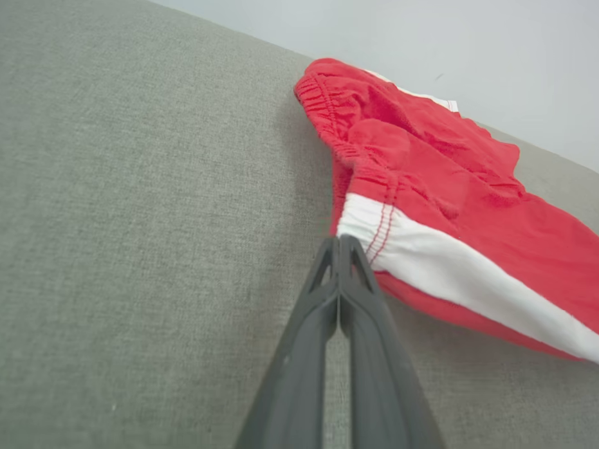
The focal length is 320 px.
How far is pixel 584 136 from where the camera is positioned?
63.8 cm

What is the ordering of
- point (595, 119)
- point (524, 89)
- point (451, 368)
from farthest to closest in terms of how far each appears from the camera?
point (595, 119) → point (524, 89) → point (451, 368)

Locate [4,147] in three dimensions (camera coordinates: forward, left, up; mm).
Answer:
(148, 131, 34)

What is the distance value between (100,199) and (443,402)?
181 millimetres

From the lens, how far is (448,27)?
18.67 inches

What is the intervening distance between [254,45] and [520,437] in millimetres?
359

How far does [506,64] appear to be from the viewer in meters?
0.519

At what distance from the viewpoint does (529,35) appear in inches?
18.90

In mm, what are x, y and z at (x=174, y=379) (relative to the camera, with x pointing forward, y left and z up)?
(118, 44, -55)

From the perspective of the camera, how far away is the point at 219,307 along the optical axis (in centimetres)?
13.4

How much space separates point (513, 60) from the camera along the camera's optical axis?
512 millimetres

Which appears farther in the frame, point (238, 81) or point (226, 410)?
point (238, 81)

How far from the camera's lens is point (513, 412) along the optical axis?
149 millimetres

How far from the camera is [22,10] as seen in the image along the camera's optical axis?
225 millimetres

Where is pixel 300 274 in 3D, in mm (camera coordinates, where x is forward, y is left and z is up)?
(152, -1, -24)

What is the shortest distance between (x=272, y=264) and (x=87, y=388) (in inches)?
3.10

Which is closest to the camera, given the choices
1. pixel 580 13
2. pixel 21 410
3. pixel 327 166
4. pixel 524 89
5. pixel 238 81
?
pixel 21 410

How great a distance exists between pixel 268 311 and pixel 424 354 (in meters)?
0.079

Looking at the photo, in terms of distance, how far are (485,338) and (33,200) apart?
226mm

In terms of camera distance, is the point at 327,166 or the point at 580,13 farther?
the point at 580,13

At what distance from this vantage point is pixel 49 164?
0.486 ft

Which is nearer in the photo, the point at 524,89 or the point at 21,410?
the point at 21,410

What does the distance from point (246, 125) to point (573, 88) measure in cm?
71.0
